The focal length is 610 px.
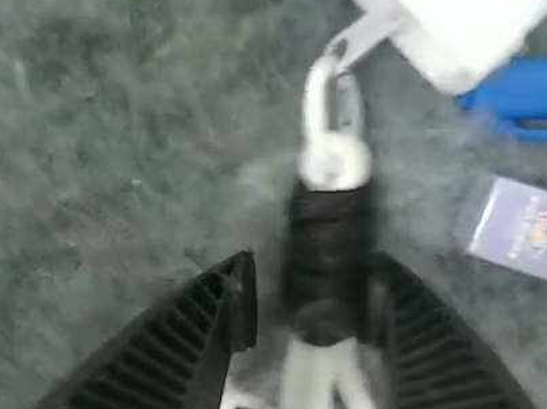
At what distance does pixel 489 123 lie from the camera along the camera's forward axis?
0.128 m

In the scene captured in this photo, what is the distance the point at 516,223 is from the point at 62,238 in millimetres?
98

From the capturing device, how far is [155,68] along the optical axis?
13.1 centimetres

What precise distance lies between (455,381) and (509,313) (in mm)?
45

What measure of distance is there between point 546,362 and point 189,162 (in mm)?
90

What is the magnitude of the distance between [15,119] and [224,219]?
0.165 ft

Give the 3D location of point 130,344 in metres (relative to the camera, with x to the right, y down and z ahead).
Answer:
(-0.023, 0.023, 0.102)

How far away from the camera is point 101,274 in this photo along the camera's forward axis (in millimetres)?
140

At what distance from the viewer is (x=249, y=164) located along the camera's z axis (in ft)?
0.439

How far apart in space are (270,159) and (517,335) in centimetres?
6.6

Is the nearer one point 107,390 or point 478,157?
point 107,390

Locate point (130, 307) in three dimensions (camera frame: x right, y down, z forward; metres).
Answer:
(-0.032, 0.023, 0.141)

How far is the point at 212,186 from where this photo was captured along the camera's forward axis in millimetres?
135

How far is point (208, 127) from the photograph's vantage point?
13.3 cm

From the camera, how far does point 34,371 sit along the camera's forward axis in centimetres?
14.3

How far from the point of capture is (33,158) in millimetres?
137

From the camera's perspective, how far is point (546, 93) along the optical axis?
12.0cm

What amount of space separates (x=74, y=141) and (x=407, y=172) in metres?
0.073

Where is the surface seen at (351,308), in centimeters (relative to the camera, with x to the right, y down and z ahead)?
(1.6, 2.1, 12.3)

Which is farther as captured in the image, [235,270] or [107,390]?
[235,270]
